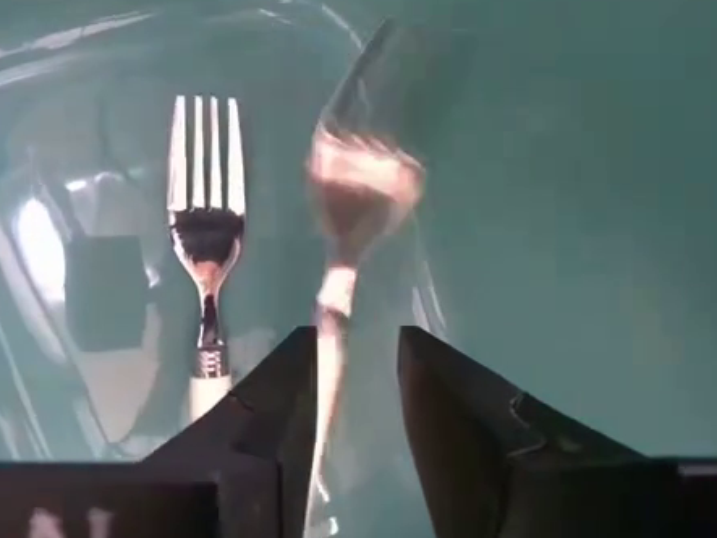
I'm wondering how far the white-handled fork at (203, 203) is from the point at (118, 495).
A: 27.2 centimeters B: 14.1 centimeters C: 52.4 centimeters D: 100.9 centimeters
B
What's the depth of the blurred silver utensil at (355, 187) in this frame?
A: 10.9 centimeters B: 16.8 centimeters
B
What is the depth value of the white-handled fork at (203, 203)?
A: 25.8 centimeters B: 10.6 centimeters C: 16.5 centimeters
C
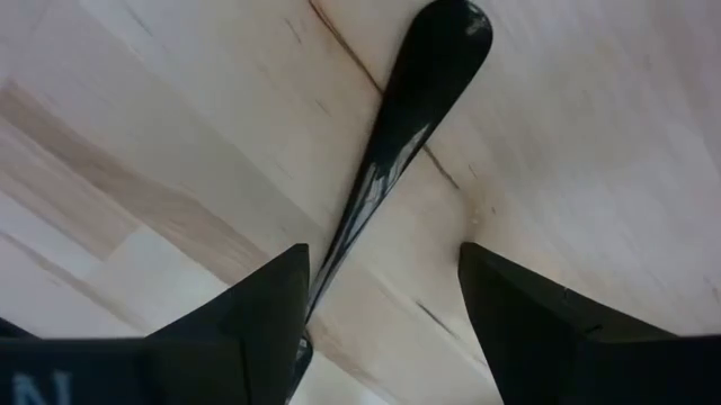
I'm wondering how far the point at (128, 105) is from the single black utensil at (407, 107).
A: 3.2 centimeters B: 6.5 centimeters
B
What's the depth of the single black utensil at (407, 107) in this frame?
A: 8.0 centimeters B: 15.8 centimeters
A
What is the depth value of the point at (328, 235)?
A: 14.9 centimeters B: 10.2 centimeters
B
